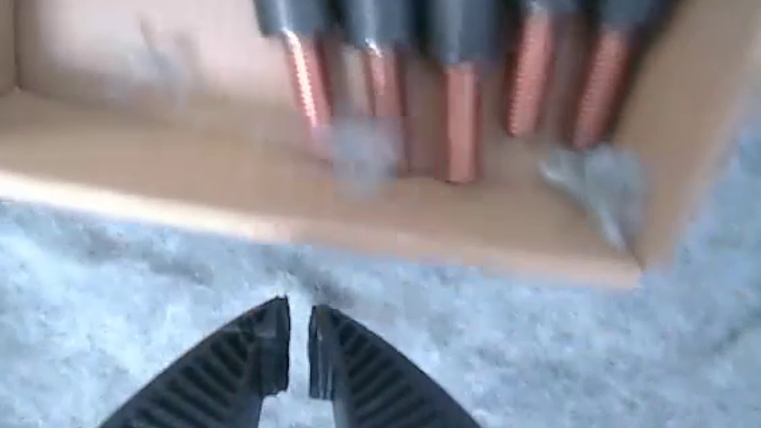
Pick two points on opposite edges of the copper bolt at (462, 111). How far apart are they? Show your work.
True span ≈ 2.8 cm
Edge pixels: (461, 64), (464, 182)
Span in the image = √((464 - 461)² + (182 - 64)²) = 118 px
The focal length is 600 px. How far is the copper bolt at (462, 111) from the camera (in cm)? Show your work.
Depth = focal length × true span / span in the image = 600 × 2.8 / 118 = 14.2 cm
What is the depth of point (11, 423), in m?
0.192
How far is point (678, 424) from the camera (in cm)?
18.5
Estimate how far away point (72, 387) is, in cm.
18.6
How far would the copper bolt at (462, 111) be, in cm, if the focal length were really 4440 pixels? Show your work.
Depth = focal length × true span / span in the image = 4440 × 2.8 / 118 = 105.4 cm
